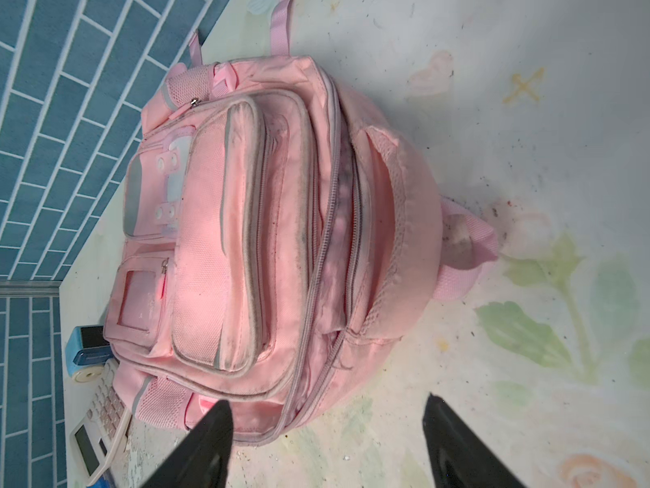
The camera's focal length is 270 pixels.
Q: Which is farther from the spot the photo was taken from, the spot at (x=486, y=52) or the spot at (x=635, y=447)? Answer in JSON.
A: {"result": "spot at (x=486, y=52)"}
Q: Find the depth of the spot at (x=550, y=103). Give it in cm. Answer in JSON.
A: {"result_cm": 18.4}
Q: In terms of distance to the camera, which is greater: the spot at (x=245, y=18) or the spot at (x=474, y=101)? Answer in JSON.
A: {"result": "spot at (x=245, y=18)"}
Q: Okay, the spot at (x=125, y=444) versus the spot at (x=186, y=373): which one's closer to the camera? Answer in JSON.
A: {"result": "spot at (x=186, y=373)"}
